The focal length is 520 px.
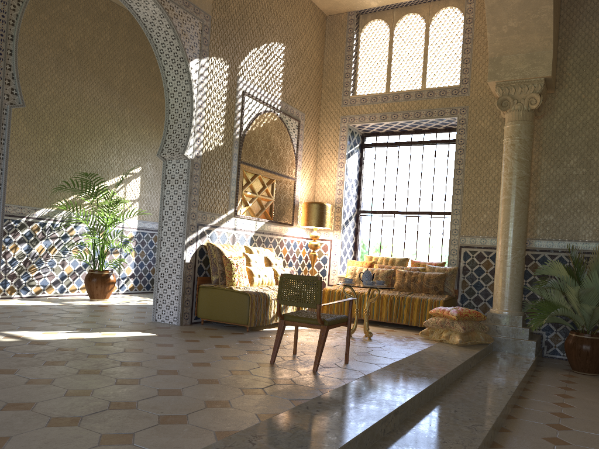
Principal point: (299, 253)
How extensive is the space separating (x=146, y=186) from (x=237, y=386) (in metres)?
11.1

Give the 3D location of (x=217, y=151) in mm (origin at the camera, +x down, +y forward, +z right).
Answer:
(-2026, 10311, -1625)

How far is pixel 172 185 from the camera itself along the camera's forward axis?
9820 mm

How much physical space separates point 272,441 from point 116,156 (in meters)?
12.2

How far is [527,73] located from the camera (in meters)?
10.5

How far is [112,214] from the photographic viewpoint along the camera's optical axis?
13.6 meters

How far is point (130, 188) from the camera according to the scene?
589 inches

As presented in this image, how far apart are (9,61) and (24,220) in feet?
21.2

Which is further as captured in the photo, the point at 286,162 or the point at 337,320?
the point at 286,162

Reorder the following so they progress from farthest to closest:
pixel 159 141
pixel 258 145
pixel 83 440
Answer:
pixel 159 141 > pixel 258 145 > pixel 83 440

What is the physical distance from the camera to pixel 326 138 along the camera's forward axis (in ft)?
45.6

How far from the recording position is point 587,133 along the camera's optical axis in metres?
10.9

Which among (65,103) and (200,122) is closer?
(200,122)

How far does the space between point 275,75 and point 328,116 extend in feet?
7.79

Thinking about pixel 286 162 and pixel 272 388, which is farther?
pixel 286 162

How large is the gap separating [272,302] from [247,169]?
132 inches

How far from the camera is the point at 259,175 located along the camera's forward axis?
12087 mm

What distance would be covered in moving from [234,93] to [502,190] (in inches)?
234

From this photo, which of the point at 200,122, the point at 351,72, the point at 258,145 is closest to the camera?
the point at 200,122

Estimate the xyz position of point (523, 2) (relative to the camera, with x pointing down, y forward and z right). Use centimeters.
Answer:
(-480, 989, 427)

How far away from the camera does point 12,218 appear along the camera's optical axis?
39.2 feet

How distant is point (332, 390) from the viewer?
570 cm

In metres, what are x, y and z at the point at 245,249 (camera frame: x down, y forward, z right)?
(-0.08, 11.14, -1.15)
